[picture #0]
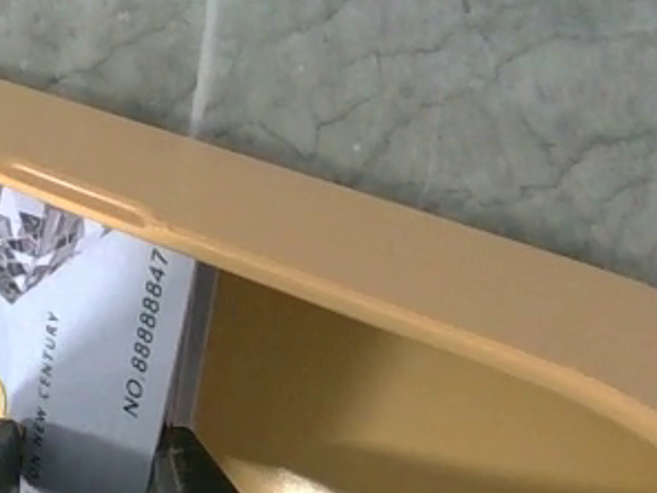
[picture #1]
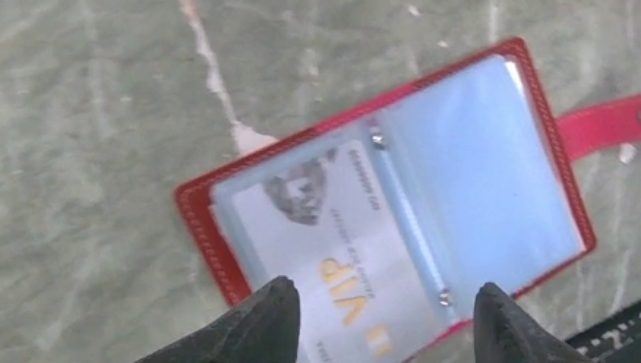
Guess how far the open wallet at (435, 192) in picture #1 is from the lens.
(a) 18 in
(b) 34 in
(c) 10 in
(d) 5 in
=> c
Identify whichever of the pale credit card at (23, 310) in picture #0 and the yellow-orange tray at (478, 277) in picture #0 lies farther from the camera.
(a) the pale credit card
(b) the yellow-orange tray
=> a
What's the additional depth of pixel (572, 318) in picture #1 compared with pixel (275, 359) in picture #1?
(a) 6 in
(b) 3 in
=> a
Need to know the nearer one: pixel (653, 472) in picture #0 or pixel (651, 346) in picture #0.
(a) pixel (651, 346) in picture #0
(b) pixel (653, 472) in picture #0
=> a
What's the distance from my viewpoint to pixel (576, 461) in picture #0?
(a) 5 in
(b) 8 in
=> a
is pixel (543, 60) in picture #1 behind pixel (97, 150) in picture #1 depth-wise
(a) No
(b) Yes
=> b
